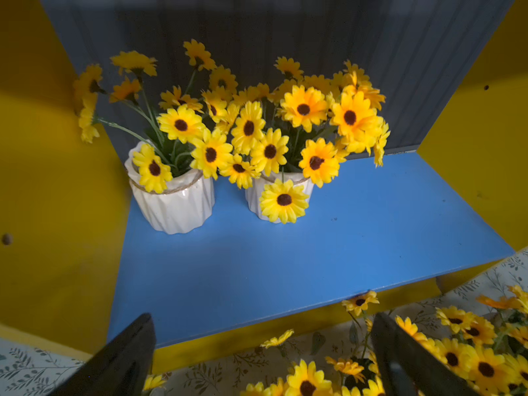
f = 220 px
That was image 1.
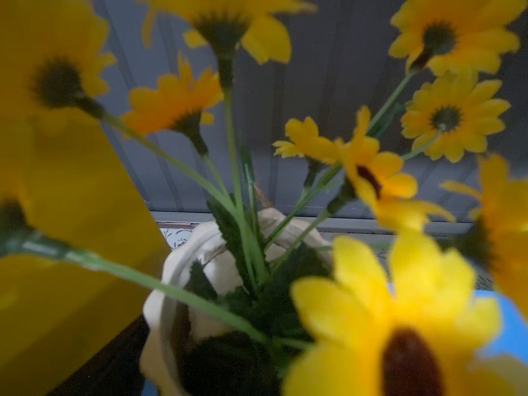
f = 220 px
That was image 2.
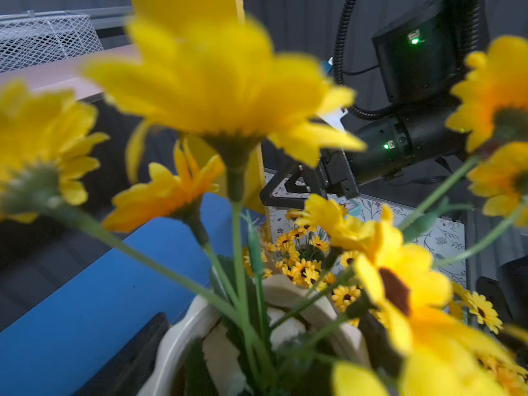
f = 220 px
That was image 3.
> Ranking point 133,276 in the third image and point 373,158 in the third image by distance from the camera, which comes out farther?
I'd go with point 133,276 in the third image.
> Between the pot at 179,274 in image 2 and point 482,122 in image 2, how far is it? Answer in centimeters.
That's roughly 15.2 centimetres.
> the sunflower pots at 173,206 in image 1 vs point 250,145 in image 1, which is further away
The sunflower pots at 173,206 in image 1 is the more distant one.
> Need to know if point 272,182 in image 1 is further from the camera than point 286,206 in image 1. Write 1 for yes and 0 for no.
1
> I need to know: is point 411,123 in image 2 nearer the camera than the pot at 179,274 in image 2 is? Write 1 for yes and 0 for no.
0
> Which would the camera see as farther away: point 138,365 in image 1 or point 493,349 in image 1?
point 493,349 in image 1
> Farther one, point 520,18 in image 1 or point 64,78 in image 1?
The farther one is point 520,18 in image 1.
